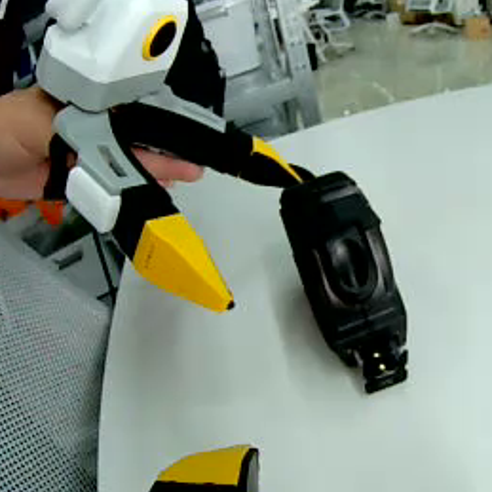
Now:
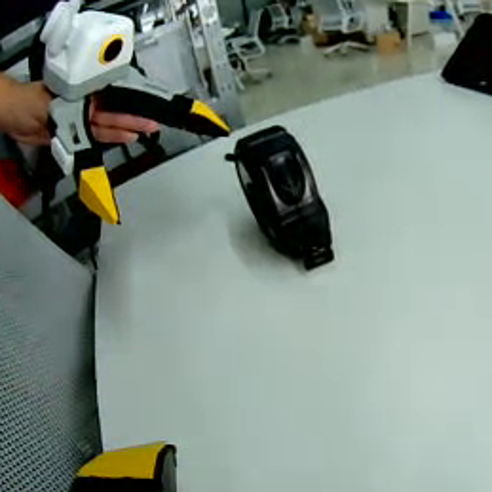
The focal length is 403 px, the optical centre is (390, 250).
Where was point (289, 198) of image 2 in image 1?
[351, 297]
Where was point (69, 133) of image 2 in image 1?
moved
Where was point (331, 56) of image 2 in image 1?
[418, 35]
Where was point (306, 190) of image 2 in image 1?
[378, 282]
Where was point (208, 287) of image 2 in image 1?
[236, 387]
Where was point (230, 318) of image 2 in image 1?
[260, 447]
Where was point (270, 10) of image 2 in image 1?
out of view
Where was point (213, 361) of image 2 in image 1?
out of view
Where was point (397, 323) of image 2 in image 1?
out of view
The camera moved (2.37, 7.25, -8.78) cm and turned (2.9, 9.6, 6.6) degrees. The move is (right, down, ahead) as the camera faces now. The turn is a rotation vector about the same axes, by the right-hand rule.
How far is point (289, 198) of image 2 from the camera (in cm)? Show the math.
In image 1: (351, 297)
Lens distortion: small
Without the rotation = (351, 297) rotated by (-2.9, -9.6, -6.6) degrees = (288, 328)
Shift in y = 328 - 198 = 130 px
Pixels from centre = 328 - 250 = 78 px
Depth = (focal length * move down - pixels from centre * move ahead) / shift = (403 * 7.25 - 78 * (-8.78)) / 130 = (2921.75 - (-684.84)) / 130 = 3606.59 / 130 = 27.7 cm
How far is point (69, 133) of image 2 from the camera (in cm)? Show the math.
In image 1: it moved, so can't triangulate
Estimated depth ~ 22.7 cm
